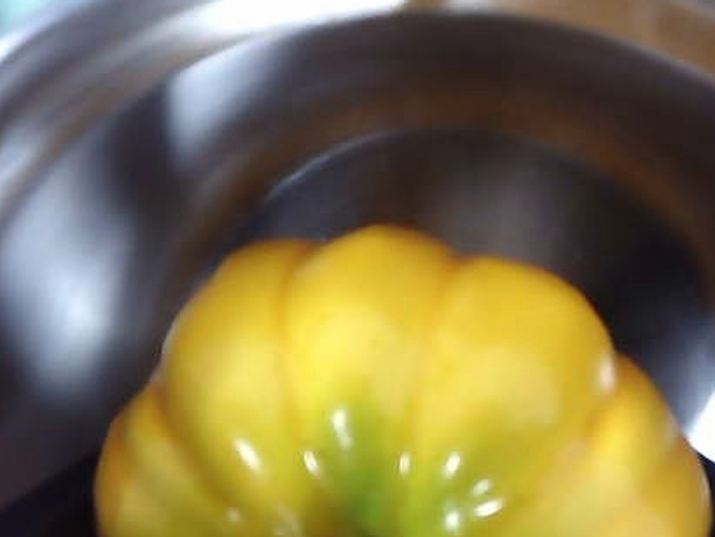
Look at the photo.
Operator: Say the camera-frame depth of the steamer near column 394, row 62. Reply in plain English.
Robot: The steamer near column 394, row 62 lies at roughly 125 mm from the camera.
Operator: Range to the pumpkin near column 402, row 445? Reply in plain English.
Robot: In camera coordinates, the pumpkin near column 402, row 445 has a depth of 80 mm.
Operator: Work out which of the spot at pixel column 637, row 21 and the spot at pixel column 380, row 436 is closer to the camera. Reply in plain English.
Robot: Of the spot at pixel column 380, row 436 and the spot at pixel column 637, row 21, the one nearer the lens is the spot at pixel column 380, row 436.
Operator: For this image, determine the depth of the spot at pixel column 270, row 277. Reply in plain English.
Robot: From the lens, the spot at pixel column 270, row 277 is about 93 mm away.
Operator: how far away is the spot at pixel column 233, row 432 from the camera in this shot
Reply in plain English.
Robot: The spot at pixel column 233, row 432 is at a depth of 84 mm.
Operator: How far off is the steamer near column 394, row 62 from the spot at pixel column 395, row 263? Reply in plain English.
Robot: The spot at pixel column 395, row 263 and the steamer near column 394, row 62 sit about 48 mm from each other.
